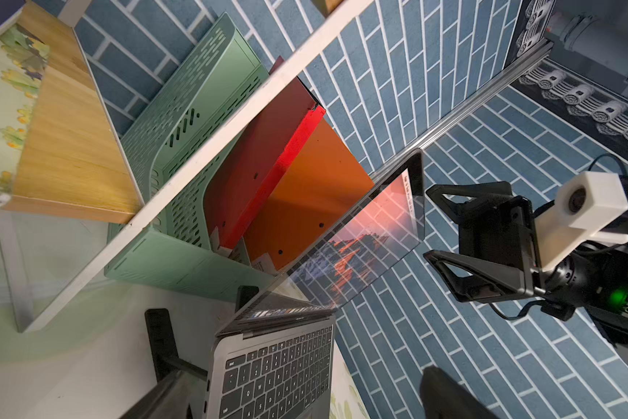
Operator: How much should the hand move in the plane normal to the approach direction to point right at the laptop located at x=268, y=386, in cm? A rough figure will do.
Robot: 4 cm to the left, 14 cm down.
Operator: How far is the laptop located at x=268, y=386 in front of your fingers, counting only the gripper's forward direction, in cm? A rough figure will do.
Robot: About 9 cm.
